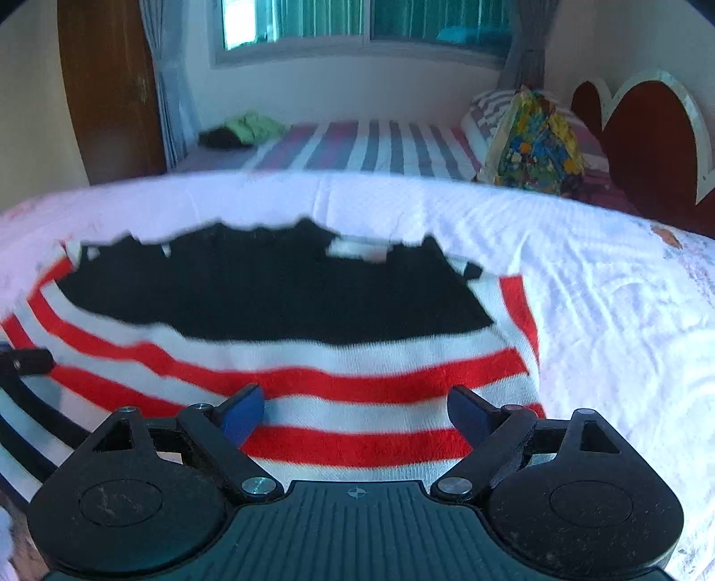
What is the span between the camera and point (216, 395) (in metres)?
0.15

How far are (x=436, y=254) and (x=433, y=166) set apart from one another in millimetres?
988

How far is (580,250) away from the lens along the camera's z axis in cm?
29.6

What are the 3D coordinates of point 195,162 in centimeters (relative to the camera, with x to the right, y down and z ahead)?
(-67.9, -60.6, 117.2)

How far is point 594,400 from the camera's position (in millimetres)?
178

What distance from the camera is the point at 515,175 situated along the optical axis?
101.3 cm

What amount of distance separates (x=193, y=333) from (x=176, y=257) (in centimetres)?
12.1

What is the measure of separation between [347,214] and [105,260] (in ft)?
0.82

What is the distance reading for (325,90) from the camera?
55.64 inches

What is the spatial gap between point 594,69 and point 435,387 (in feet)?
6.37

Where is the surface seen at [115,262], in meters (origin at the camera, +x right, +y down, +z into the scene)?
(-0.230, -0.044, 0.251)

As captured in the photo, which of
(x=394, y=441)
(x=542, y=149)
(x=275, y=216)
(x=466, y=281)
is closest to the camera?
(x=394, y=441)

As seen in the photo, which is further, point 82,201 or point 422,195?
point 82,201

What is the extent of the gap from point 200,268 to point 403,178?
0.26m

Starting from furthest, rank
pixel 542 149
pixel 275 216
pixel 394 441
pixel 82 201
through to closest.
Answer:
pixel 542 149 > pixel 82 201 > pixel 275 216 > pixel 394 441

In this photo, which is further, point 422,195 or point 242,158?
point 242,158

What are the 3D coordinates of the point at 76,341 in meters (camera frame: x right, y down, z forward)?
(-0.201, 0.023, 0.174)

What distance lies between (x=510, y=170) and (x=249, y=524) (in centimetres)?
123.8

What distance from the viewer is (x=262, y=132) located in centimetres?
129.9

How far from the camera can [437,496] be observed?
0.06m

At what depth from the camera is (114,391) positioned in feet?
0.47

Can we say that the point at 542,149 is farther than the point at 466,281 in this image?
Yes

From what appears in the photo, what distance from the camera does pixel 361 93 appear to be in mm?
1422
